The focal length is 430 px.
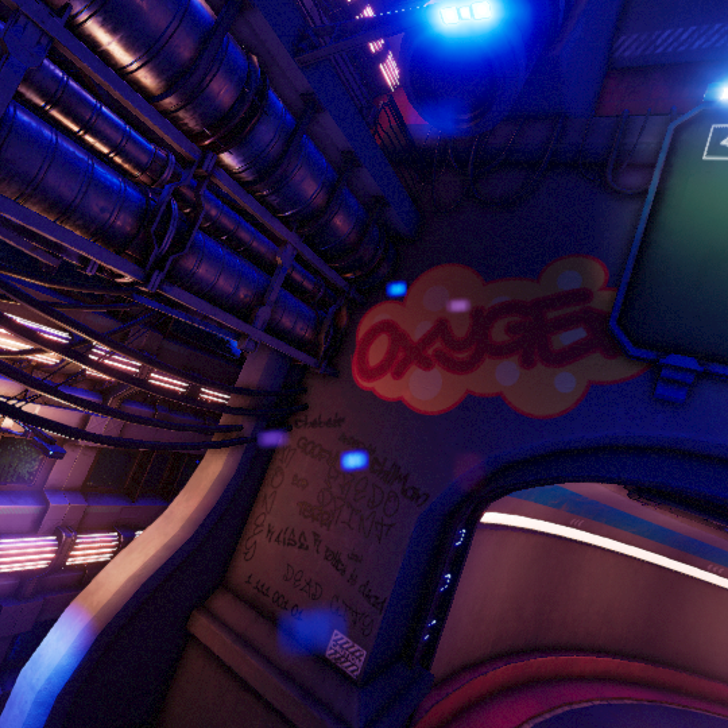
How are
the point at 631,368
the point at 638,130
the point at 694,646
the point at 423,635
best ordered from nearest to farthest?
the point at 631,368
the point at 638,130
the point at 423,635
the point at 694,646

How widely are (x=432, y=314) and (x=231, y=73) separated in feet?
21.9

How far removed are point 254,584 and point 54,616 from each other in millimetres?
5228

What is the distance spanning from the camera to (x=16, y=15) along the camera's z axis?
5016 millimetres

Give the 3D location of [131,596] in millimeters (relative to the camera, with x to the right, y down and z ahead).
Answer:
(-4848, 4869, 9228)

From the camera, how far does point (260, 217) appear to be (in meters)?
8.51

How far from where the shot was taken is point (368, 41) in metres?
6.69

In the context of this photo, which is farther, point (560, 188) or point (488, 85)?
point (560, 188)

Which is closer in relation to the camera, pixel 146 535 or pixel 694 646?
pixel 146 535

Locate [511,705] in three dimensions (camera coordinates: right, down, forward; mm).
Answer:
(6920, 15944, 19937)

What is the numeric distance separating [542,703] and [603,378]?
826 inches

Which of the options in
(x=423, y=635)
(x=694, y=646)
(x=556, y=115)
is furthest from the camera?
(x=694, y=646)

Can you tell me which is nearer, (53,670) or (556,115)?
(53,670)

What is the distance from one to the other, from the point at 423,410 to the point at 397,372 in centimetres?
127

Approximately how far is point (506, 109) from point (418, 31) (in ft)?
7.53

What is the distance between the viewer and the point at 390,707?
393 inches

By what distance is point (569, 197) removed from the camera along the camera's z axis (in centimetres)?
1034

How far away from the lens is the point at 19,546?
32.6 ft

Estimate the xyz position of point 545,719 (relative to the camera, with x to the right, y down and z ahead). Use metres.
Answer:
(8.58, 16.74, 20.08)

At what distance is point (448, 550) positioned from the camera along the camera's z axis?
1180 centimetres

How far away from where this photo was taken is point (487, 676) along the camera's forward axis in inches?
766

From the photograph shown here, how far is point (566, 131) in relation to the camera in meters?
10.4

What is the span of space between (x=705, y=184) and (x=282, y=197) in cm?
851
